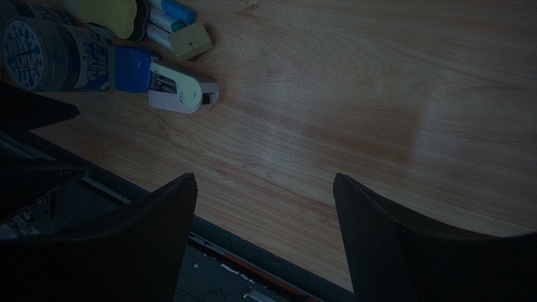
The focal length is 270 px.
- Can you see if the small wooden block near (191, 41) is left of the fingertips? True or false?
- true
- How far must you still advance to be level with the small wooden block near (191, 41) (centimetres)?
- approximately 13 cm
